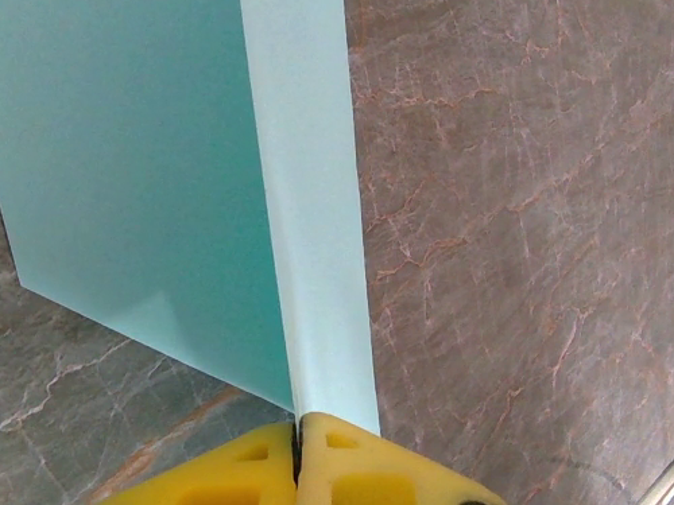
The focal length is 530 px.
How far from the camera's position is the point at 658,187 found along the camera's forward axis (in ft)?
1.253

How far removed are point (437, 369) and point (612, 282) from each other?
0.596 ft

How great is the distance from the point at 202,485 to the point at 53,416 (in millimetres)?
64

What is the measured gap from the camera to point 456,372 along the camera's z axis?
226mm

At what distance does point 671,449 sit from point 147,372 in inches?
19.30

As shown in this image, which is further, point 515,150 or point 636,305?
point 636,305

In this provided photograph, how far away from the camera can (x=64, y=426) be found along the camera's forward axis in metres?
0.116

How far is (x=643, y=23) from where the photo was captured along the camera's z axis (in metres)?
0.337

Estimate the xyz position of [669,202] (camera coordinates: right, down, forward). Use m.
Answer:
(0.242, -0.037, 0.401)

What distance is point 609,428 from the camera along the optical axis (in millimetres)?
359

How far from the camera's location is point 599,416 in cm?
34.4

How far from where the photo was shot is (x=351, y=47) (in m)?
0.167

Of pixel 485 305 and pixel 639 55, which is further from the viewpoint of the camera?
pixel 639 55

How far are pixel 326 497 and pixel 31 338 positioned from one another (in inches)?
3.13

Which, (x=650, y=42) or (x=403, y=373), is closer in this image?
(x=403, y=373)

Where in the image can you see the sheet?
(144,151)

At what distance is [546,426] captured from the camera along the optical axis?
0.292 meters

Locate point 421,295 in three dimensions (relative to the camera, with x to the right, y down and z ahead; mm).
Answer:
(32, 16, 205)
